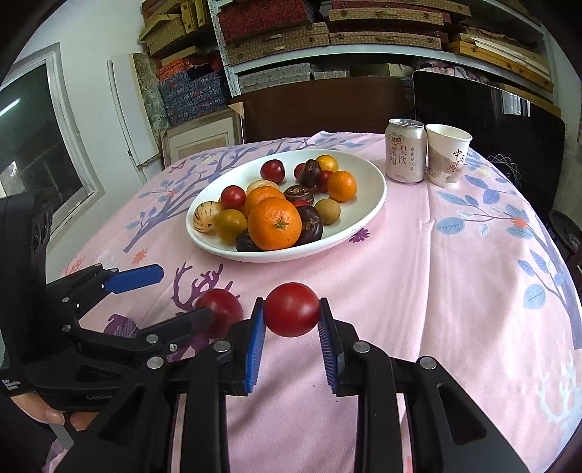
Prompt: For the log: distance between the drink can @ (406, 151) and the dark red plum @ (220, 315) in mm?
Response: 296 millimeters

Prompt: In terms of depth, which comes first from the camera: the small red tomato @ (292, 309) or the drink can @ (406, 151)?
Response: The small red tomato

Prompt: How far does the camera sit from the spot at (115, 153) in mm?
Response: 958 millimeters

Prompt: Please report the distance between the lens and the spot at (402, 78). Use mm.
Response: 712 millimeters

Prompt: Who is nearer to the camera, the dark red plum @ (220, 315) or the paper cup @ (447, 160)?
Response: The dark red plum

Prompt: How much distance separates the camera from the spot at (410, 181) in mm?
Response: 286 millimeters

